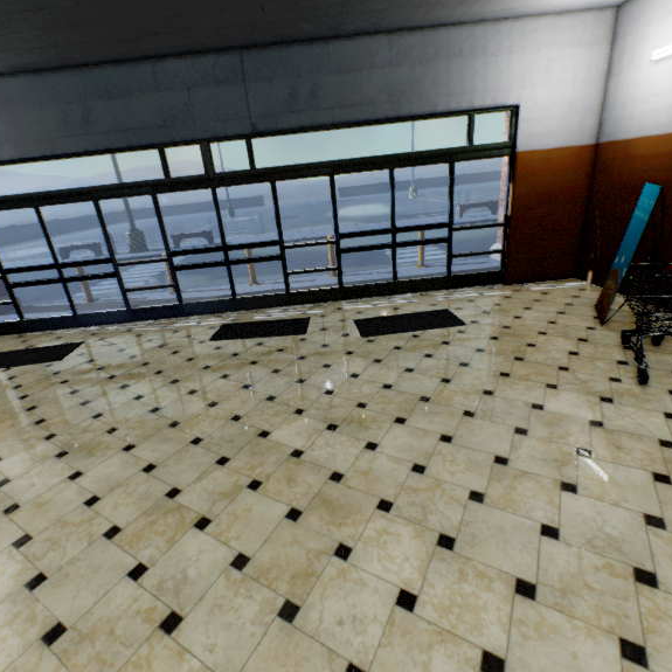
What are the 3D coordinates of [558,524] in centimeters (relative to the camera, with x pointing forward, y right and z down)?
(234, 136, 115)

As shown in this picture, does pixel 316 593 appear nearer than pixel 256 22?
Yes

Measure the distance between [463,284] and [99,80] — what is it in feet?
22.1

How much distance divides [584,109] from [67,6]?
706 cm

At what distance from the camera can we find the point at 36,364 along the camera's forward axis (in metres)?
5.43

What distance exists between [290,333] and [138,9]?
4.15 metres

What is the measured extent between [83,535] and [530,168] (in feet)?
24.5

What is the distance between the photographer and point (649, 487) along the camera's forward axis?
255cm

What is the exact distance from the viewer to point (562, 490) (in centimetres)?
258

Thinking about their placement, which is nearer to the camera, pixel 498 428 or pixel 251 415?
pixel 498 428

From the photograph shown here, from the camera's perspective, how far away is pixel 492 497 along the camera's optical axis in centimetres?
257

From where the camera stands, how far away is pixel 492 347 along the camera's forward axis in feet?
15.3

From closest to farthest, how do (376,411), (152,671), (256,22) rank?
1. (152,671)
2. (376,411)
3. (256,22)

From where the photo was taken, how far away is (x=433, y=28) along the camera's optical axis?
5499 mm

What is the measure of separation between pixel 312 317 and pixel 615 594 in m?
5.00

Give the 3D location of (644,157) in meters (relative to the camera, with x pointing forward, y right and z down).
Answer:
(5.38, 4.30, -2.50)

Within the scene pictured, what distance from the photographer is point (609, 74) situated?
5820mm

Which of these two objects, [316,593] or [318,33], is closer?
[316,593]

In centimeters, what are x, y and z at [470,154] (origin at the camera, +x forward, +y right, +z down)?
(626, 221, -299)

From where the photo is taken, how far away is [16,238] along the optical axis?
106 feet

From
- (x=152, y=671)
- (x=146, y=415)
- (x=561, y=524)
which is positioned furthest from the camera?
(x=146, y=415)

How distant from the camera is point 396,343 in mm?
5045

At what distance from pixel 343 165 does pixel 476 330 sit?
11.2 ft
